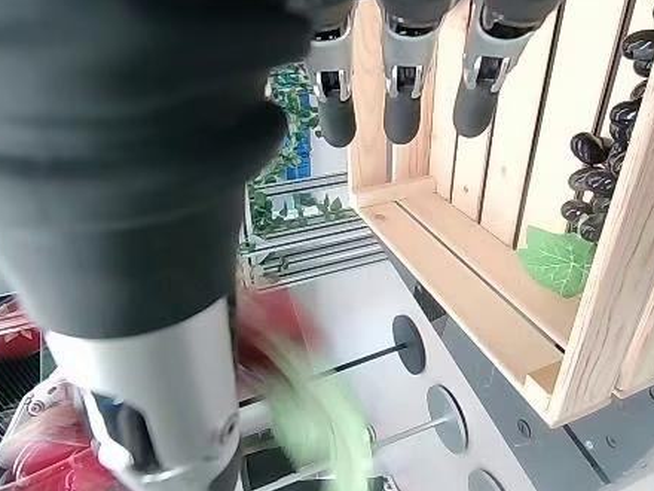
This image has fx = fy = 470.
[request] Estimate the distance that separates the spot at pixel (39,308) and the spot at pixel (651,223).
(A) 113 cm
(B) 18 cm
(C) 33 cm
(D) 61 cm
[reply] (C)
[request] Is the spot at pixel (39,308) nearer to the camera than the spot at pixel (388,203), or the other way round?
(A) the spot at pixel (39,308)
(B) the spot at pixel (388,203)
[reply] (A)
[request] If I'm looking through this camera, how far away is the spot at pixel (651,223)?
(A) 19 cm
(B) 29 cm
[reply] (B)
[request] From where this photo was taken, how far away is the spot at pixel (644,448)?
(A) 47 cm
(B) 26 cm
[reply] (A)
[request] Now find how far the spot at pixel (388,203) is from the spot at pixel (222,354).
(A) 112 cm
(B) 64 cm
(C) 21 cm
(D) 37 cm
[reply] (B)
